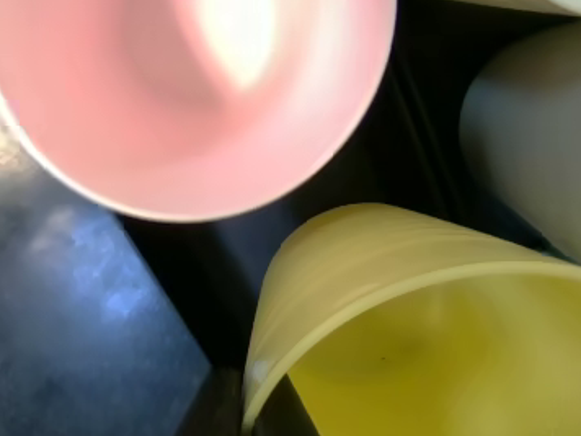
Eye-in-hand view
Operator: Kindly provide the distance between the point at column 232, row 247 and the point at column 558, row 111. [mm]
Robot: 109 mm
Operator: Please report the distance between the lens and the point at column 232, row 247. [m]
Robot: 0.195 m
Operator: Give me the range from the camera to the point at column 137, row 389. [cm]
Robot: 20.6 cm
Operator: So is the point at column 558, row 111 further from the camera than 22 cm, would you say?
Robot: Nope
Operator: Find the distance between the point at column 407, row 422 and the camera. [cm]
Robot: 15.1 cm
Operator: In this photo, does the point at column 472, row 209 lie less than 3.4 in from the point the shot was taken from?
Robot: Nope
